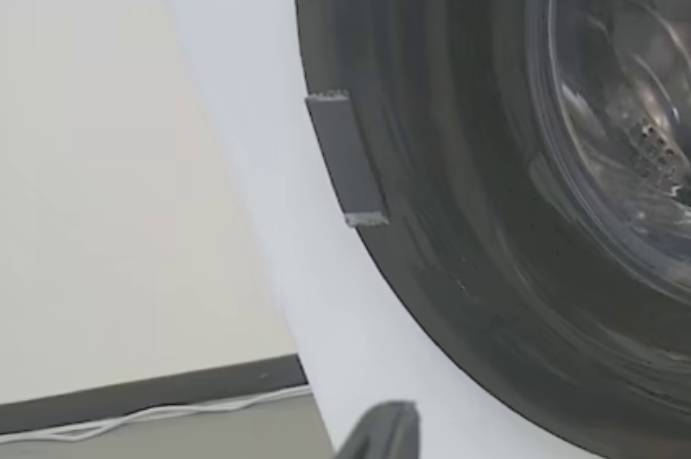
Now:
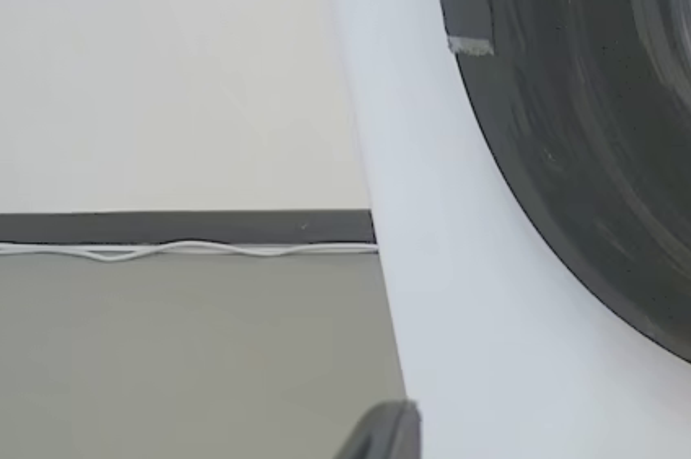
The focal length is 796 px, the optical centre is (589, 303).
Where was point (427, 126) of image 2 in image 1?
[343, 284]
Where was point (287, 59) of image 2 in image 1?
[228, 218]
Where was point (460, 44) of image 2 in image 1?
[356, 219]
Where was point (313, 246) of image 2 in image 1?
[276, 393]
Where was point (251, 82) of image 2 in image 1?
[196, 244]
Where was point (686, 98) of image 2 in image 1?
[580, 221]
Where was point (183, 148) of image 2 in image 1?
[138, 318]
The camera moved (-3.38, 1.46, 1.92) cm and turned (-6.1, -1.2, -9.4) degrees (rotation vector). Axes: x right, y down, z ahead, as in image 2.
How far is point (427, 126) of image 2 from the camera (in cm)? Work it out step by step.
In image 1: (343, 284)
Lens distortion: small
Corrected for the turn = (343, 284) rotated by (6.1, 1.2, 9.4) degrees = (372, 160)
Disparity in x = 372 - 427 = -55 px
Pixels from centre = 372 - 589 = -217 px
Depth = (focal length × move right - pixels from centre × move ahead) / disparity = (796 × (-3.38) - (-217) × 1.92) / (-55) = (-2690.48 - (-416.64)) / (-55) = -2273.84 / (-55) = 41.3 cm
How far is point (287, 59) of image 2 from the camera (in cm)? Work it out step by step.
In image 1: (228, 218)
Lens distortion: small
Corrected for the turn = (228, 218) rotated by (6.1, 1.2, 9.4) degrees = (266, 75)
Disparity in x = 266 - 287 = -21 px
Pixels from centre = 266 - 589 = -323 px
Depth = (focal length × move right - pixels from centre × move ahead) / disparity = (796 × (-3.38) - (-323) × 1.92) / (-21) = (-2690.48 - (-620.16)) / (-21) = -2070.32 / (-21) = 98.6 cm
